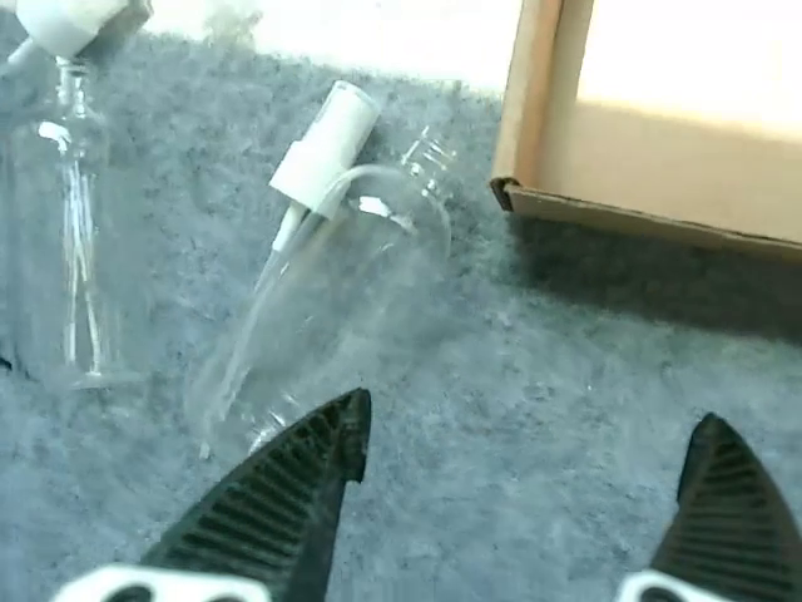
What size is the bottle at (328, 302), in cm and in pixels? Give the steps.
Physical size: about 13.5 cm
Edges: (211, 451), (448, 152)
Size in pixels = sqrt((448 - 211)^2 + (451 - 152)^2) = 382 px
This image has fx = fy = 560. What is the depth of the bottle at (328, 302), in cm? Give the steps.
Depth = focal length * physical size / size in pixels = 560 * 13.5 / 382 = 19.8 cm
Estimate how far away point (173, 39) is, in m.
0.215
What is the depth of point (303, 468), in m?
0.096
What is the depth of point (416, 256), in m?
0.188
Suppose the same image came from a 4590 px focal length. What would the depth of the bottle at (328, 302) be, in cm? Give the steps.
Depth = focal length * physical size / size in pixels = 4590 * 13.5 / 382 = 162.2 cm
